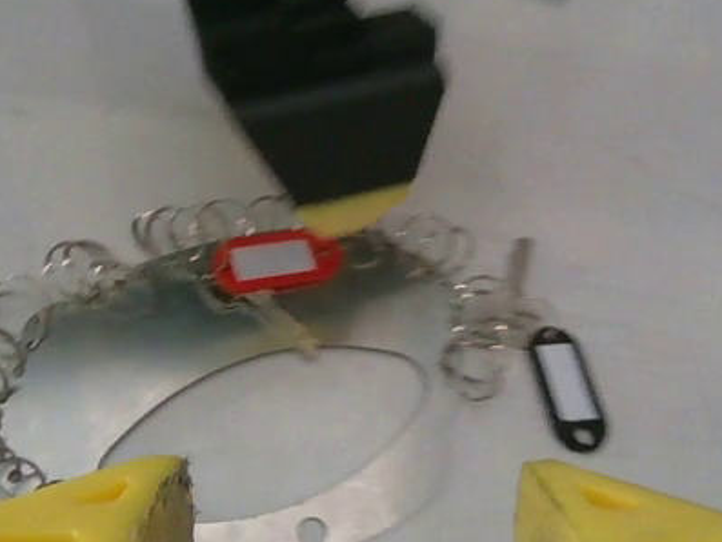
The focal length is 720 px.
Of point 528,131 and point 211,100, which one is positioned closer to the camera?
point 211,100

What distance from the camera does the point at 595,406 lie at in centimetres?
26.3

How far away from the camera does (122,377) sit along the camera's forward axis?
0.242 metres

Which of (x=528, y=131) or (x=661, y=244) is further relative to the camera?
(x=528, y=131)

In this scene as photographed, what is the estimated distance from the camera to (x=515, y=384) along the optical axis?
0.265 m

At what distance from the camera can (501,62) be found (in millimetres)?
360

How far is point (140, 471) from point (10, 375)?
17.7 cm

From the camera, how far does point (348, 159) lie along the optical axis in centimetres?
19.4

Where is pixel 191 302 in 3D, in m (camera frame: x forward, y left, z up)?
(0.260, 0.062, -0.011)

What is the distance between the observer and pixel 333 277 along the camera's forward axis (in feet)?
0.904

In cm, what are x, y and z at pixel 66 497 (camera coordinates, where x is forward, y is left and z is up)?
(7.7, 3.2, -2.4)

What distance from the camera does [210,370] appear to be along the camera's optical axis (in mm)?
248

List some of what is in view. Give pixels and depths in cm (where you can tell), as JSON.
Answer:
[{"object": "black-tagged key", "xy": [570, 386], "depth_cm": 26.5}, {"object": "keyring", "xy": [311, 530]}]

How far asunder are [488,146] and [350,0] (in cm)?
15.6

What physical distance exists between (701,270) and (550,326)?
8.1cm

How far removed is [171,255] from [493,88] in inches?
7.09

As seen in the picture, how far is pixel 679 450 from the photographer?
26.3cm

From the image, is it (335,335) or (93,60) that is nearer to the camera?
(335,335)
